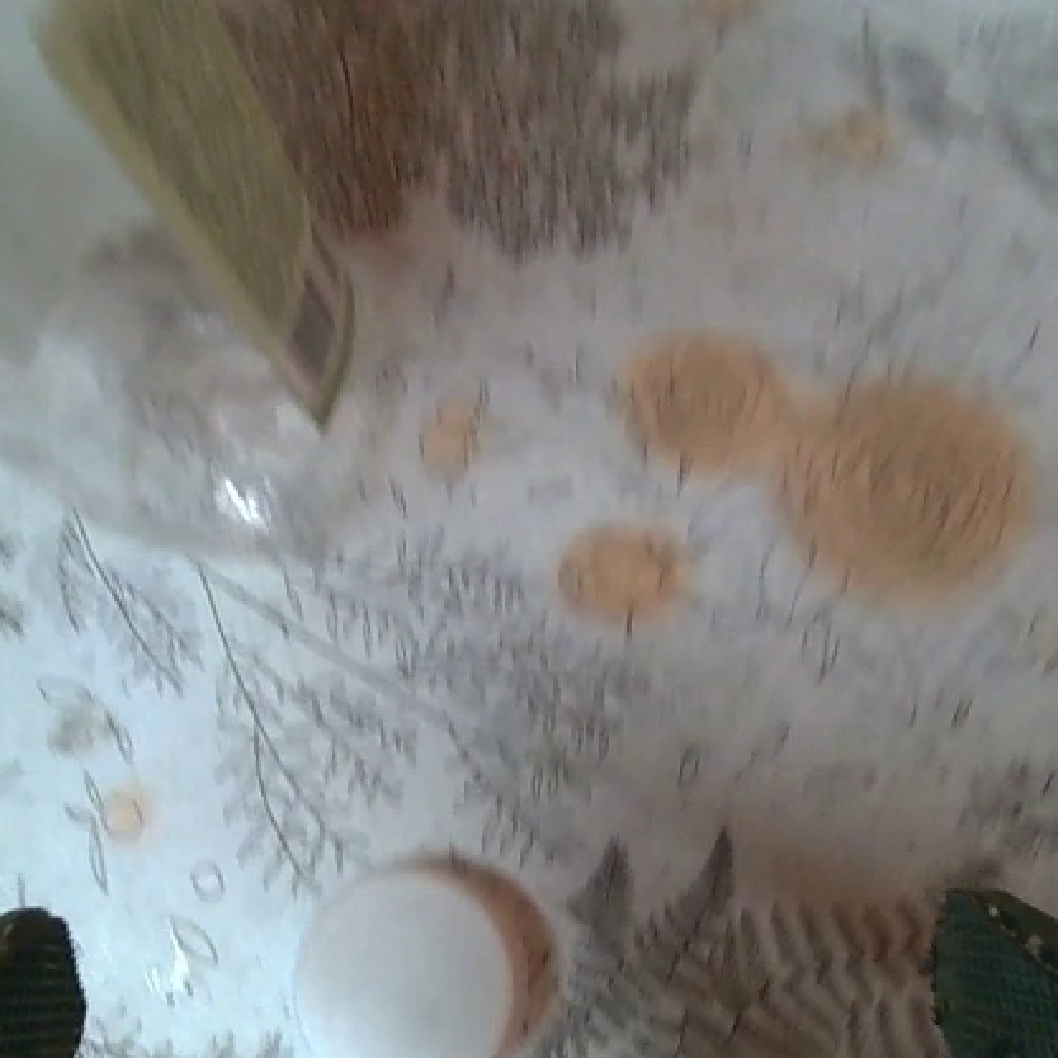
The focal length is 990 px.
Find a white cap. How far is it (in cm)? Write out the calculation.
Position in the image: (407, 980)
Endpoints: (307, 1040), (509, 939)
Size in pixels = sqrt((509 - 307)^2 + (1040 - 939)^2) = 226 px
Physical size: about 4.0 cm
Depth = focal length * physical size / size in pixels = 990 * 4.0 / 226 = 17.5 cm
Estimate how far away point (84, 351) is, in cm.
22.1
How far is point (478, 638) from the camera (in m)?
0.190
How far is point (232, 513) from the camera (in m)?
0.205
